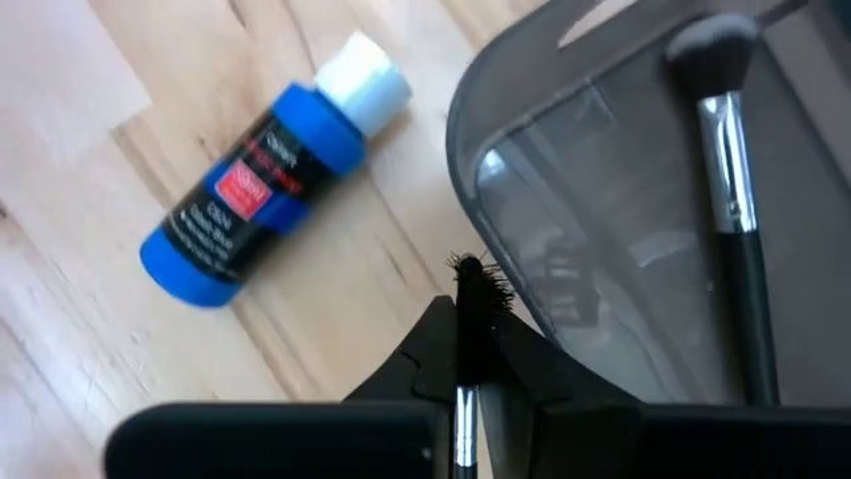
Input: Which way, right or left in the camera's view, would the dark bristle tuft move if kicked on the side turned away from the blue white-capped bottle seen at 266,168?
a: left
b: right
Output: a: left
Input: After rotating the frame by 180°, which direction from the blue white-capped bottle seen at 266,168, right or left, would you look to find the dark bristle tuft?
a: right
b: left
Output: b: left
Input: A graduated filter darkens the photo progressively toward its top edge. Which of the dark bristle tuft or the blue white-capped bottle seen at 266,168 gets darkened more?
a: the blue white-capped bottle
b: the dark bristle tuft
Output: a: the blue white-capped bottle
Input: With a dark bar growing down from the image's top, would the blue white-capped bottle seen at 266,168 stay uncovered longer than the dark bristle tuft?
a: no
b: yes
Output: a: no
